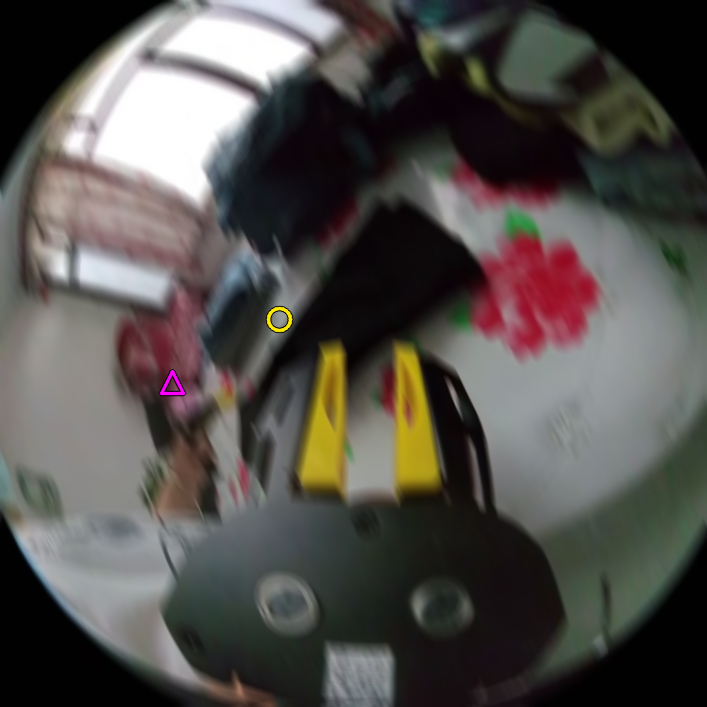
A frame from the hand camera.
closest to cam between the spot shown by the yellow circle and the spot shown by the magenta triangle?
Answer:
spot shown by the yellow circle
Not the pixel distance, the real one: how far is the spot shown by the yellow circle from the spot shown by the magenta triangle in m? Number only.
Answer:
1.657
